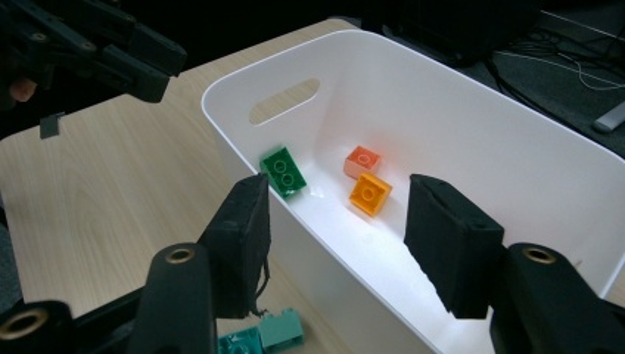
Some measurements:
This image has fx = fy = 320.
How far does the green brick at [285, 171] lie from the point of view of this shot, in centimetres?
33.9 cm

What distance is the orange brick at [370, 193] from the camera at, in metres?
0.330 m

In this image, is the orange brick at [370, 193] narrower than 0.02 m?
no

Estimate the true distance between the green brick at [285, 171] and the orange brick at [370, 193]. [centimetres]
9.2 cm

